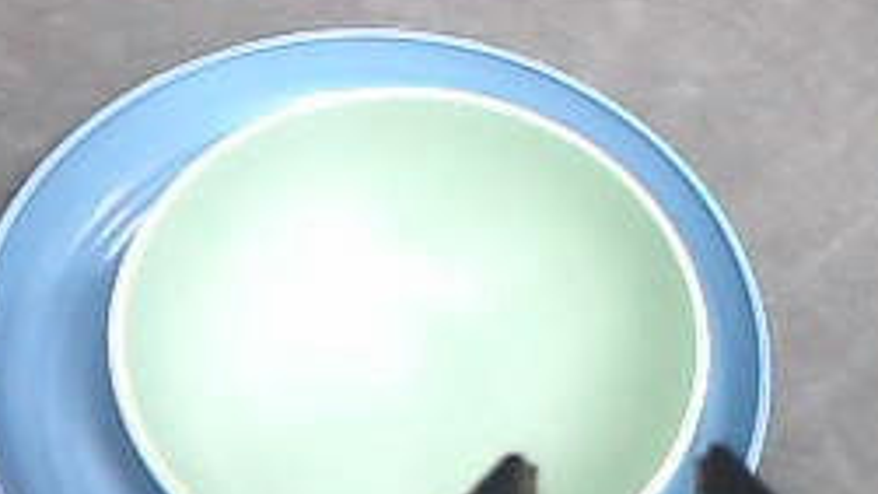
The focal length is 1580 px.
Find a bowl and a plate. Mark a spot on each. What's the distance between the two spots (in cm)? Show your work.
Bowl: pixel (404, 331), depth ~ 42.0 cm
Plate: pixel (40, 331), depth ~ 40.1 cm
Difference in the image plane ~ 8.9 cm
Depth difference = 42.0 - 40.1 = 1.9 cm
Total distance = sqrt(difference in the image plane**2 + depth difference**2) = sqrt(8.9**2 + 1.9**2) = 9.1 cm
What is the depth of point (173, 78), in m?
0.44
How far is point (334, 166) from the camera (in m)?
0.42
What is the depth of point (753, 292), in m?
0.43
